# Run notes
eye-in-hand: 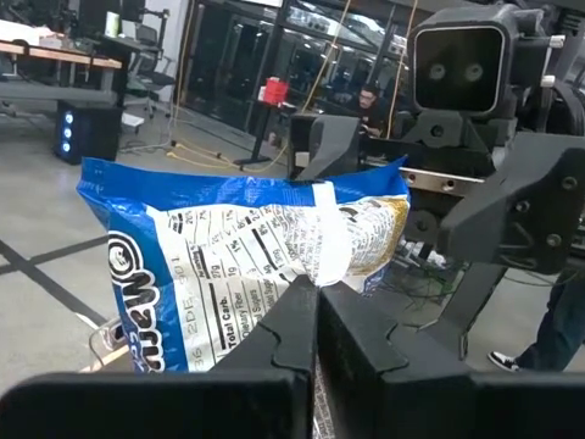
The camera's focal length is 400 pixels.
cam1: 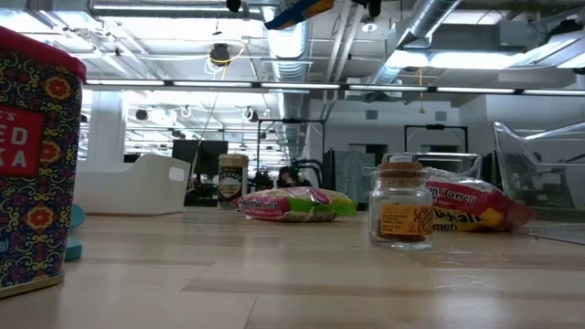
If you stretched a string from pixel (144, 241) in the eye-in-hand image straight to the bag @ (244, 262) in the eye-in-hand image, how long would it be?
approx. 3.0cm
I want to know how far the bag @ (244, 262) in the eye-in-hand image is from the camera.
approx. 11.8cm
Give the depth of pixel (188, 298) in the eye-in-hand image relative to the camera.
approx. 11.7cm
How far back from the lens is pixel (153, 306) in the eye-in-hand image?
approx. 11.7cm
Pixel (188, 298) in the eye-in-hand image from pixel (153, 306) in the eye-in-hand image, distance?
approx. 1.1cm
